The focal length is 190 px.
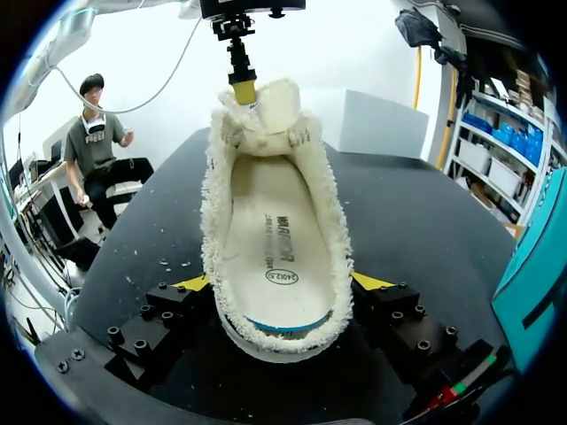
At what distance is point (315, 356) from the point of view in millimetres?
82

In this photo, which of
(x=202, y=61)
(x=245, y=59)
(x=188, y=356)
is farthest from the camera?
(x=202, y=61)

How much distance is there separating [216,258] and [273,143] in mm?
108

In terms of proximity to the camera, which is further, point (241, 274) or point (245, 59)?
point (245, 59)

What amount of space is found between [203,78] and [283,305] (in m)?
1.64

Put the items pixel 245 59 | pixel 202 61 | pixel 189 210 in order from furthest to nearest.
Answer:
pixel 202 61 → pixel 189 210 → pixel 245 59

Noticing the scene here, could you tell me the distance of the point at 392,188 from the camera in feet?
0.85

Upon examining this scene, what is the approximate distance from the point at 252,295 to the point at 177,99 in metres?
1.70

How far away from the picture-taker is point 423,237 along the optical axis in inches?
6.50

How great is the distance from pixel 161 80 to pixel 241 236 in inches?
68.60

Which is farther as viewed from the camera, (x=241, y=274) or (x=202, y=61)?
(x=202, y=61)

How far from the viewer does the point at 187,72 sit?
1045mm

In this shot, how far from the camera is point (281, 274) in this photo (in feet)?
0.32

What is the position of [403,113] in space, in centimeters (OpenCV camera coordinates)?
(29.4, -24.0, 35.0)

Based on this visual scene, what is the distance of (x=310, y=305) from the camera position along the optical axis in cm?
8.1

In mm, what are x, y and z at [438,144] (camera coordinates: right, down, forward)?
(1794, -766, 1529)

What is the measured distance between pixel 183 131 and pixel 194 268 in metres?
1.64

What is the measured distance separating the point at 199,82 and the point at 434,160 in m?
2.56

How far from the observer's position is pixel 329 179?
10.5 centimetres

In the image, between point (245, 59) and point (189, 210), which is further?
point (189, 210)

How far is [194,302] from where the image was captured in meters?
0.07

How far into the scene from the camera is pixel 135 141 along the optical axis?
125.9 centimetres

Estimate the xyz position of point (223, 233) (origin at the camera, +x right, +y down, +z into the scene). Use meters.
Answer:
(-0.034, 0.013, 0.101)
